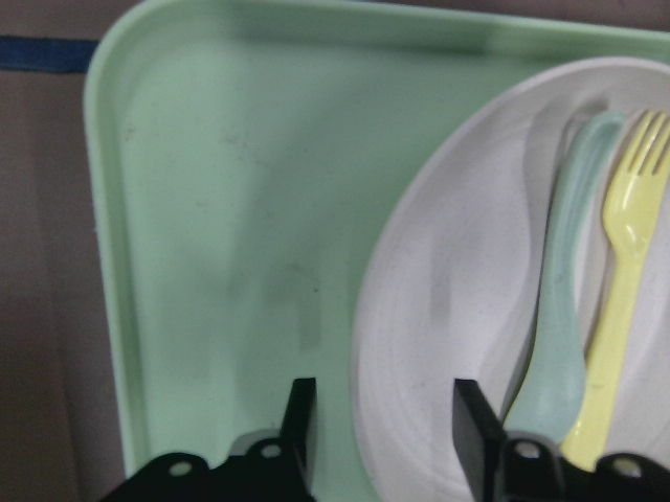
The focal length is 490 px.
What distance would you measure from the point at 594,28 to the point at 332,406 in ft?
0.570

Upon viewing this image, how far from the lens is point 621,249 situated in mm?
201

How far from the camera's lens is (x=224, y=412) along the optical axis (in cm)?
17.1

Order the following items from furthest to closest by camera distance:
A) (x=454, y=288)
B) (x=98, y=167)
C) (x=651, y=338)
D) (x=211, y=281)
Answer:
(x=651, y=338), (x=454, y=288), (x=211, y=281), (x=98, y=167)

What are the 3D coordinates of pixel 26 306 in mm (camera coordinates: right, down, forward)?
(-94, 16, 147)

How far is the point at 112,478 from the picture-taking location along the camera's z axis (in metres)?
0.165

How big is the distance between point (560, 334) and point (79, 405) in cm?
18.1

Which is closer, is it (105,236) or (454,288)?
(105,236)

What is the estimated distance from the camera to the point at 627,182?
197mm

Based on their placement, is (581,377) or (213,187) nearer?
(213,187)

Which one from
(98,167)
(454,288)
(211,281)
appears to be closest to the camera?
(98,167)

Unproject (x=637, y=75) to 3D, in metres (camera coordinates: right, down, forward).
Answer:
(0.109, -0.065, 0.176)

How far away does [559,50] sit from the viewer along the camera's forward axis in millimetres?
185

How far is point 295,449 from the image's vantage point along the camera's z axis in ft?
0.385

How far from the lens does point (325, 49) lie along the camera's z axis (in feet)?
0.518

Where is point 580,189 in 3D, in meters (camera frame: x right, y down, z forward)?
(0.095, -0.025, 0.191)

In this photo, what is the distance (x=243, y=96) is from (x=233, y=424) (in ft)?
0.369

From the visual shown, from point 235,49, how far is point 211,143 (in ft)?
0.097

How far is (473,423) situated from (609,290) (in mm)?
112

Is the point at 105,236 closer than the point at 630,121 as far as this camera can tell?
Yes

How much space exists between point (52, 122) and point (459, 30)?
133 millimetres

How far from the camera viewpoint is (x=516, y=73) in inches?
7.18

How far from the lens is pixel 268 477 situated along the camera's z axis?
104 mm
